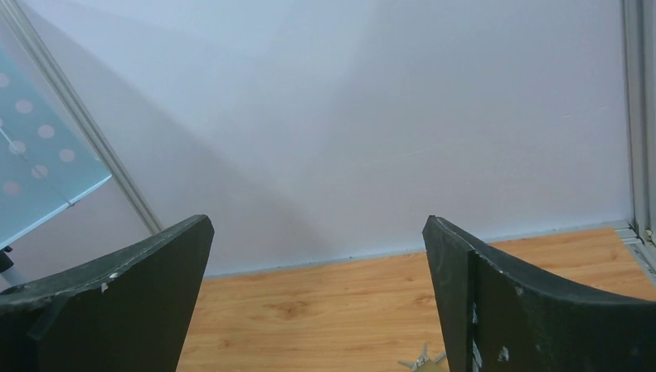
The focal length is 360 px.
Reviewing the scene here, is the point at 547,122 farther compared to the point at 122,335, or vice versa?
the point at 547,122

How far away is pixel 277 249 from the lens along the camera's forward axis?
1.01 m

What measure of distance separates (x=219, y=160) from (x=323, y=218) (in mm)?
308

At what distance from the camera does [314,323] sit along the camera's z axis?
766 millimetres

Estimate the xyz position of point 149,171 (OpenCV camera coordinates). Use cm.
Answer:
(-50.4, -4.1, 100.0)

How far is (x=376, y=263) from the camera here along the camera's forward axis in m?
0.87

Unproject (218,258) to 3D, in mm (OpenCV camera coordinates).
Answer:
(-335, 222, 1090)

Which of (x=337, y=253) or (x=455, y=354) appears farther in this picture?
(x=337, y=253)

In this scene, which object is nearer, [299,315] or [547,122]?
[547,122]

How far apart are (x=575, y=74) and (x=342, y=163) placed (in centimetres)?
47.5

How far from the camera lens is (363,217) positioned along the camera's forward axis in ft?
2.89

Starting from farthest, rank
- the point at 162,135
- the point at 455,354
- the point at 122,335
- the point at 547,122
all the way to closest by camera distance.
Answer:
the point at 162,135, the point at 547,122, the point at 455,354, the point at 122,335

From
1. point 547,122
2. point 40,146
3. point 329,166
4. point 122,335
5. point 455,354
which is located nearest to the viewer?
point 122,335

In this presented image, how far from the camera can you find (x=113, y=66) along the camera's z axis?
0.87 meters

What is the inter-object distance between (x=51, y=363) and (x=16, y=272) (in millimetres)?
684

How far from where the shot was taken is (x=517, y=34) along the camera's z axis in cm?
61.7

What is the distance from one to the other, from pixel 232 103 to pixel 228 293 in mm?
523

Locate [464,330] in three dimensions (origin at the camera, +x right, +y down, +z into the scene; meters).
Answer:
(0.039, 0.042, 0.103)

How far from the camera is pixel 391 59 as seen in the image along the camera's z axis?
69.3 cm

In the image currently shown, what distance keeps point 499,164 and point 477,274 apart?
713mm

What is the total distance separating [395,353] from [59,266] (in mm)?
917

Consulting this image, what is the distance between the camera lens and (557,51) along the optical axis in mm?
613

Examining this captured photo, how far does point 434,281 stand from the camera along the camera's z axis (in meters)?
0.13
